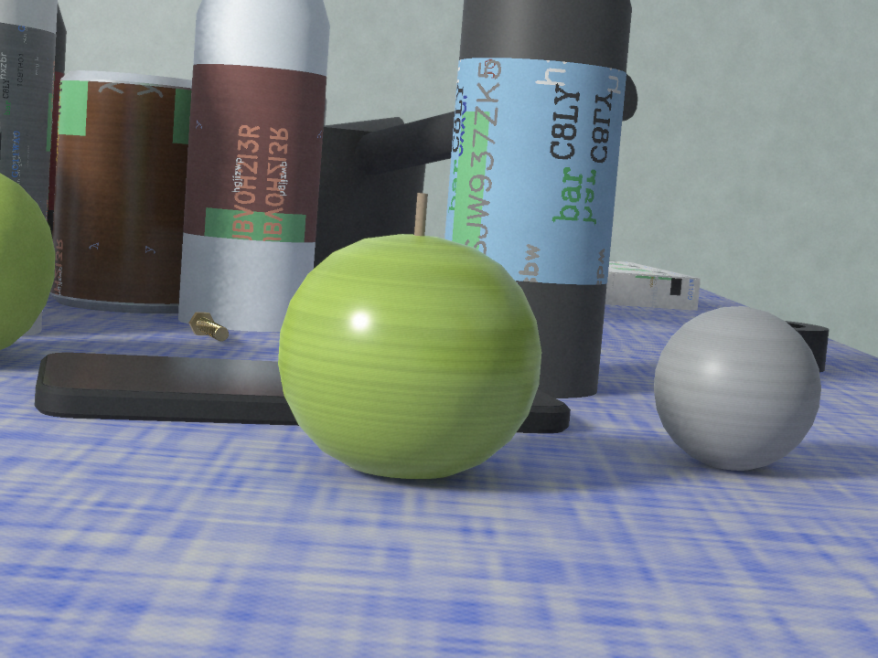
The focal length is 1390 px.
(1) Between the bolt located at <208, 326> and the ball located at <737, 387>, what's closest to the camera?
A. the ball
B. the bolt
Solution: A
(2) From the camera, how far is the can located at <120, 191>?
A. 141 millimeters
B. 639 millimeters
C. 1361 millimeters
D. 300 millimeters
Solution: B
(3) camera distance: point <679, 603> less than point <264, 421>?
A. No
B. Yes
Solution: B
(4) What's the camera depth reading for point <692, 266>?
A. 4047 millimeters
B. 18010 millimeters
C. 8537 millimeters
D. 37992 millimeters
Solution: A
